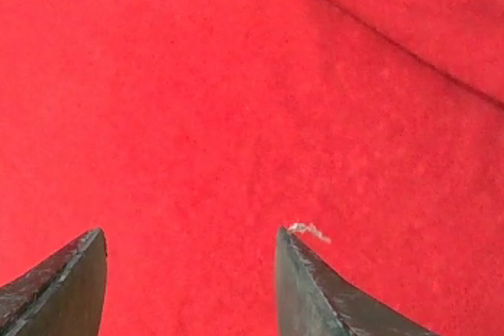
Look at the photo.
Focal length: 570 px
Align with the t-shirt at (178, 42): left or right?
Left.
